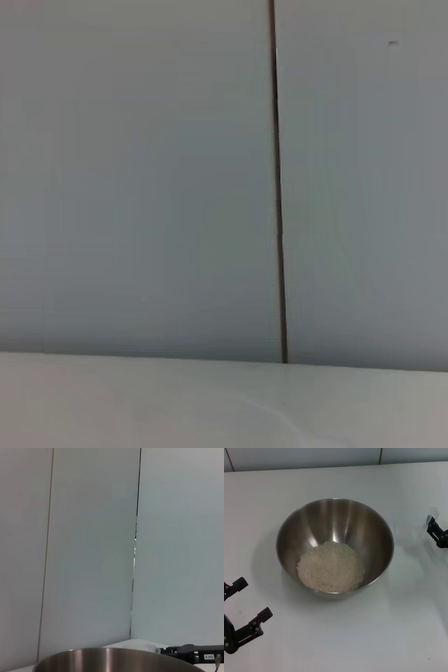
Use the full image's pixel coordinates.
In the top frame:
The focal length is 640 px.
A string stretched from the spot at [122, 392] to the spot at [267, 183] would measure 6.7 inches.
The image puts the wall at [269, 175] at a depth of 17.1 inches.
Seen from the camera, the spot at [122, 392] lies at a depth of 17.0 inches.
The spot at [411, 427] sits 14.8 inches from the camera.
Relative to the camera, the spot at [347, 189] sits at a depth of 16.8 inches.
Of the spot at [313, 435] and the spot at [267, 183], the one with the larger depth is the spot at [267, 183].
